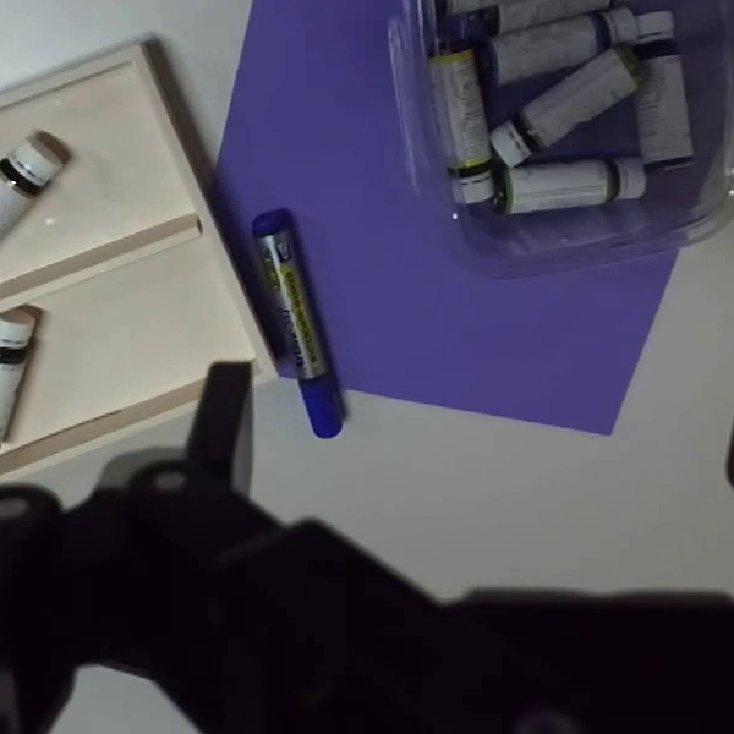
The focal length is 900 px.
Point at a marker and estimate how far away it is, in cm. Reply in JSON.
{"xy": [273, 224], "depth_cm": 45.4}
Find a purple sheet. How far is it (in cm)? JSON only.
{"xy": [518, 350], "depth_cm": 50.8}
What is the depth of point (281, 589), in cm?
8.8
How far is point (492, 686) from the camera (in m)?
0.073
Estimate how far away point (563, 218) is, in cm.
47.3
